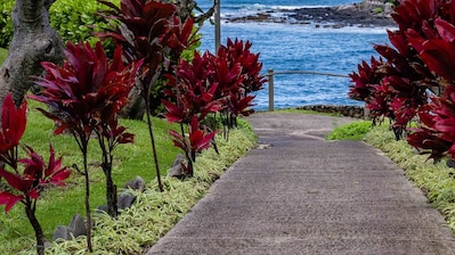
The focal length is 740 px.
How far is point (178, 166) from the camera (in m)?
7.31
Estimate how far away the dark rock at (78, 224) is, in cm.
491.4
